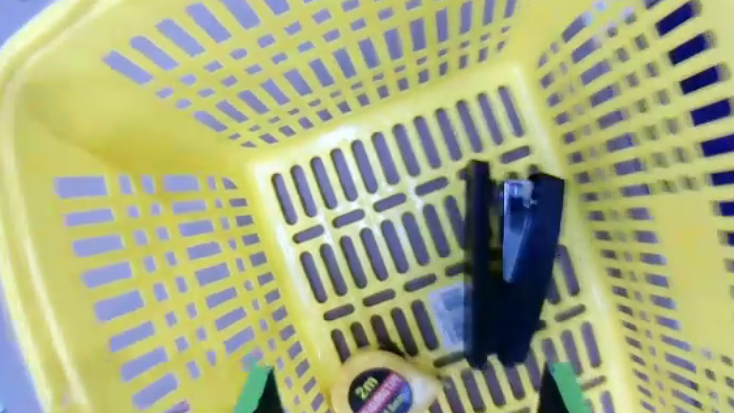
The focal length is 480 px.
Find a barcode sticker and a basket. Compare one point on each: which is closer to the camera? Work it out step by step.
Barcode sticker: at (448, 299), depth ≈ 29.1 cm
Basket: at (237, 127), depth ≈ 23.6 cm
Depths: 23.6 < 29.1
Answer: basket
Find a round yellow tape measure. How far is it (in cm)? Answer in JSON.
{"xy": [382, 392], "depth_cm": 27.5}
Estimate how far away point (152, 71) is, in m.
0.157
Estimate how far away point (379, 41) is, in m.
0.205
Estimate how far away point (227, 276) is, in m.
0.236
